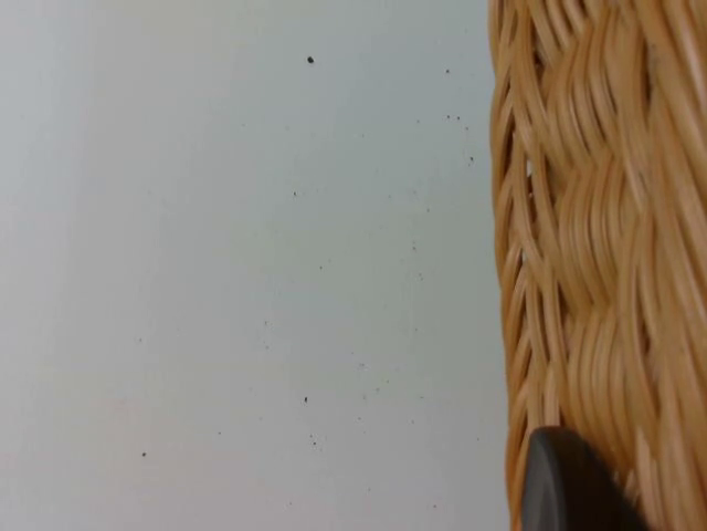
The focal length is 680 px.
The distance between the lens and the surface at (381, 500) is 23.3 cm.
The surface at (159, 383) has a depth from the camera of 21.7 cm.
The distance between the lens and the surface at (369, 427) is 23.6 cm.
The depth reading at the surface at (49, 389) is 20.6 cm.
